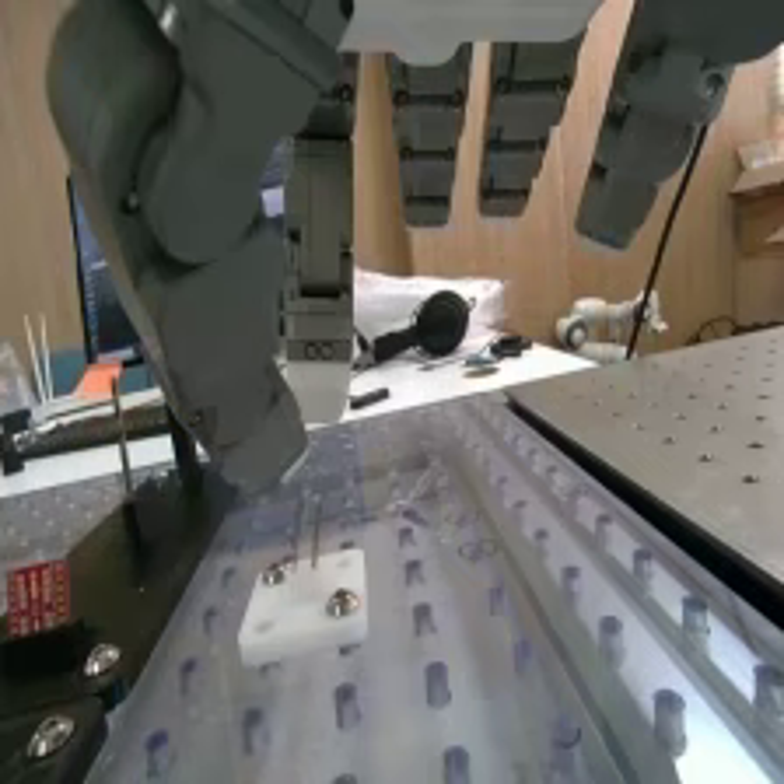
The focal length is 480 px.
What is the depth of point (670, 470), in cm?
21.3
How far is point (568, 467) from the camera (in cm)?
23.1
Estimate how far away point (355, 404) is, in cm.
73.1
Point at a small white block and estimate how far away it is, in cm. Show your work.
Pixel: (288, 617)
Edges: (244, 622), (366, 592)
Span in the image = √((366 - 244)² + (622 - 592)²) = 126 px
Real span ≈ 3.9 cm
Distance from the camera = focal length · real span / span in the image = 480 · 3.9 / 126 = 14.9 cm
